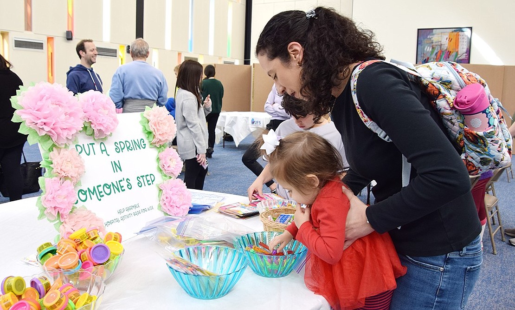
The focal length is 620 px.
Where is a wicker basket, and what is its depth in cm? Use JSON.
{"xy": [274, 214], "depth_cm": 221.8}
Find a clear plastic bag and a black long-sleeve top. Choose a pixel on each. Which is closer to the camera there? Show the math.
Clear plastic bag: at (193, 231), depth ≈ 202.8 cm
Black long-sleeve top: at (429, 159), depth ≈ 150.7 cm
Compare the depths: 150.7 < 202.8
Answer: black long-sleeve top
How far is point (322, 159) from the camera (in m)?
1.77
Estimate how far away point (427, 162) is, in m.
1.51
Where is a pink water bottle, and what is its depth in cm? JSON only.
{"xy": [473, 107], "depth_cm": 160.5}
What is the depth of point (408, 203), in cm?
156.6
